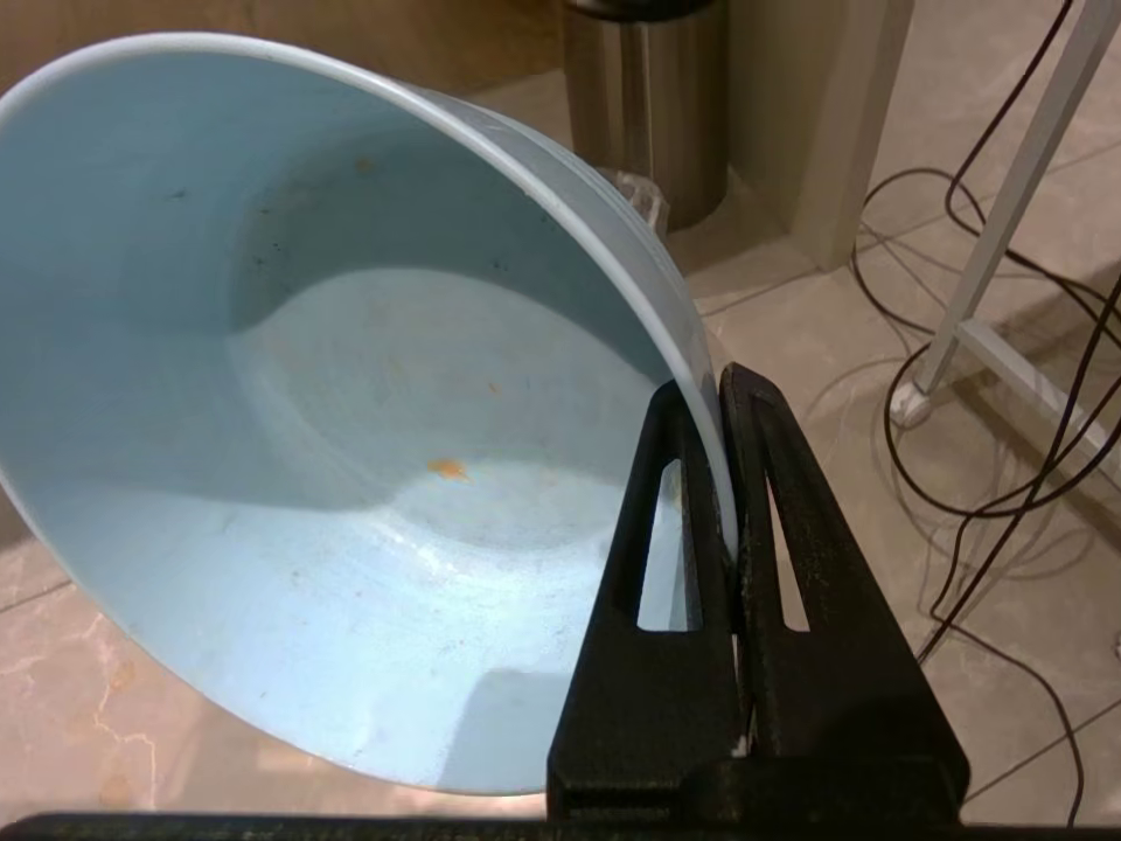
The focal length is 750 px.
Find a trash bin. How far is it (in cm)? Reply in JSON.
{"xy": [643, 44], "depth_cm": 83.3}
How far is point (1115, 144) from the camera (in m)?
1.143
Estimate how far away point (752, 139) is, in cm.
102.7
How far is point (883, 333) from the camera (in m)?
0.949
